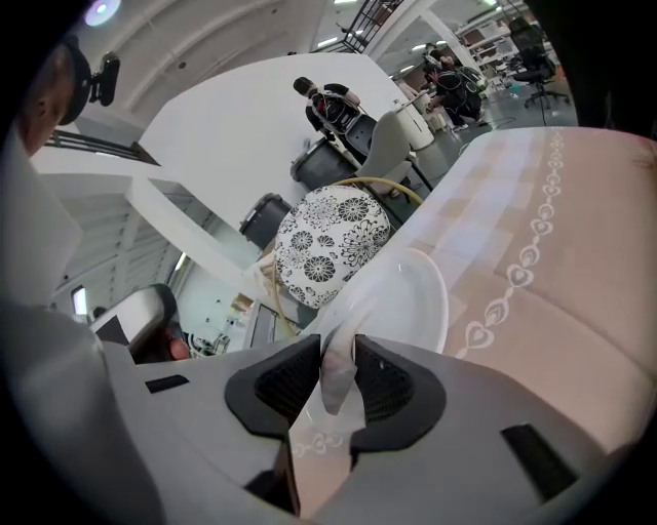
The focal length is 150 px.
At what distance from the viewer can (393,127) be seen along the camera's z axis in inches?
25.03

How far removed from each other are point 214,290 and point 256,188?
3.608 m

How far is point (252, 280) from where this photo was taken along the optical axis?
2.437ft

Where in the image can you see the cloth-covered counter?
(554, 268)

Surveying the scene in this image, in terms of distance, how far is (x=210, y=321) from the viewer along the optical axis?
406.6 centimetres

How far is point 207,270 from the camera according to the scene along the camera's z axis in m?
1.268

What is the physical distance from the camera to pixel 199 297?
378.1 cm

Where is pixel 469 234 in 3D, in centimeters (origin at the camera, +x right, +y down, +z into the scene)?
(12.7, -2.5, 11.5)

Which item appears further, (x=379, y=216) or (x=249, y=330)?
(x=249, y=330)

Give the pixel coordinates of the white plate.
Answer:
[411, 303]

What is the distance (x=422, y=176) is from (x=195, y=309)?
6.109 metres

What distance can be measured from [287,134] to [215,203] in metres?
1.432

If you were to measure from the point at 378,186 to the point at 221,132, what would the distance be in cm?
235.7

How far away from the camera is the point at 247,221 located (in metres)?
1.417

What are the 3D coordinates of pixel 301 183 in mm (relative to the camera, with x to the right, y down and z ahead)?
(-349, -886, 1624)

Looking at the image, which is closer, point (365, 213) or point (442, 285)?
point (442, 285)

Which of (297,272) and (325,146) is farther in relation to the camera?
(325,146)

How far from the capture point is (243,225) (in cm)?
143.1

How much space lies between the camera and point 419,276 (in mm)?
117
